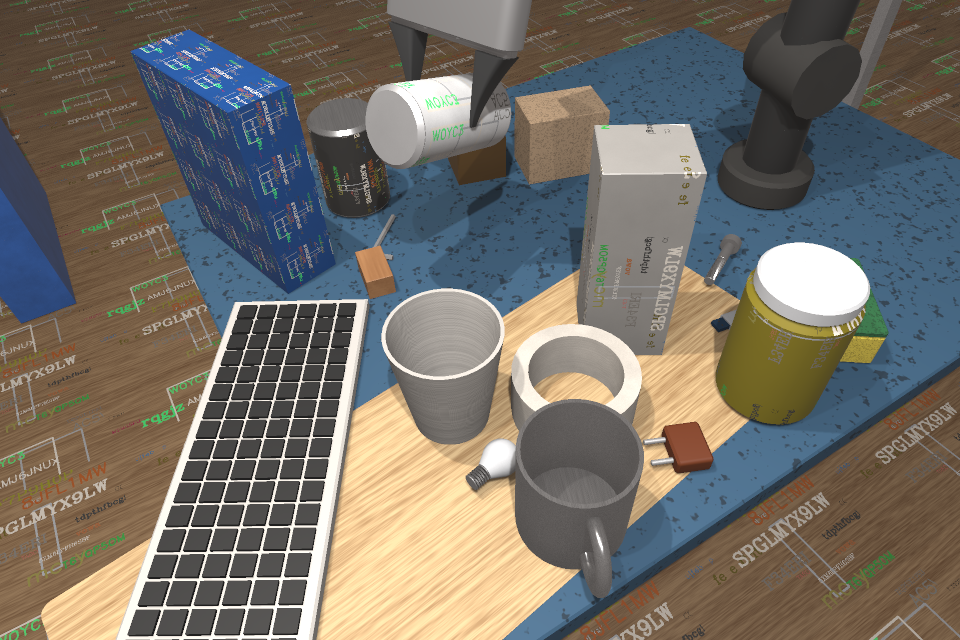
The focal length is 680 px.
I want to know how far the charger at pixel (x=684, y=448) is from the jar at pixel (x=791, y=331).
The distance is about 4.7 inches.
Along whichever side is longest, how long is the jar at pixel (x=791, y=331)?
5.7 inches or so.
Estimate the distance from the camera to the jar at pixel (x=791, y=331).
Approximately 18.7 inches.
